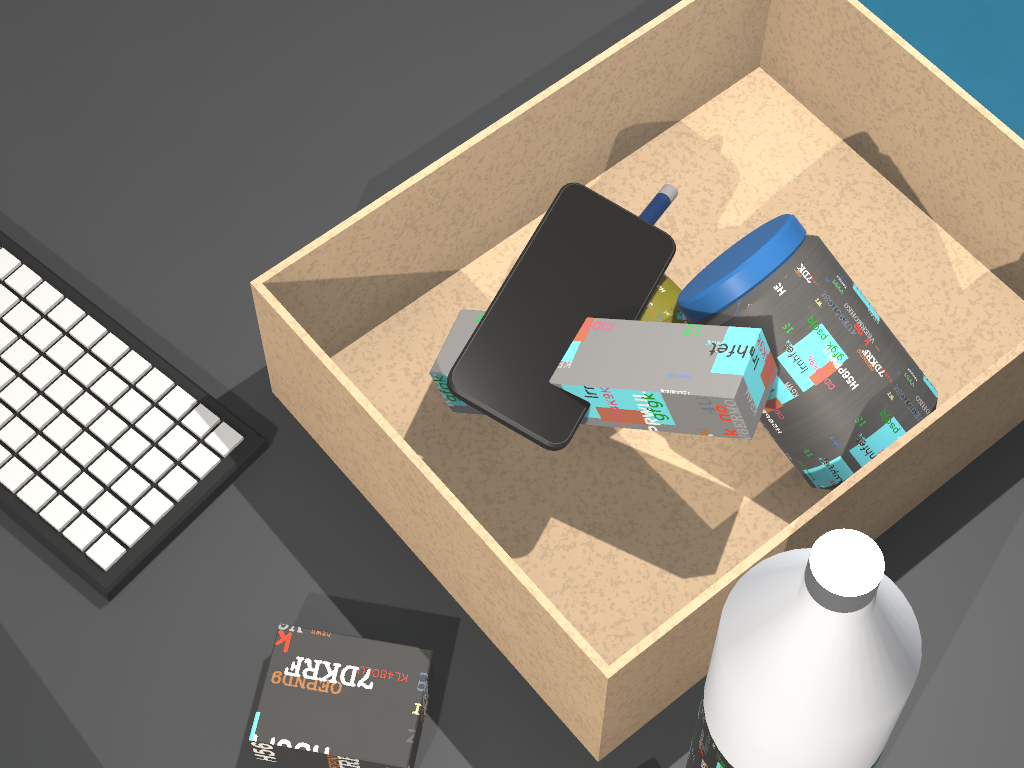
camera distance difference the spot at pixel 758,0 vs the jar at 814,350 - 17.1 cm
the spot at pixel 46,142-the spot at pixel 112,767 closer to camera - the spot at pixel 112,767
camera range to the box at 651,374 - 106.0 cm
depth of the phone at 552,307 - 110.3 cm
